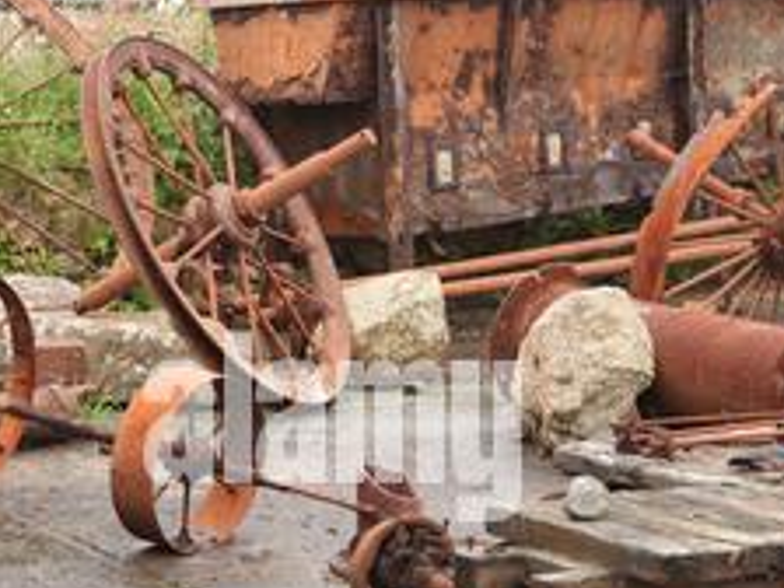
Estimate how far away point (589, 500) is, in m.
7.137
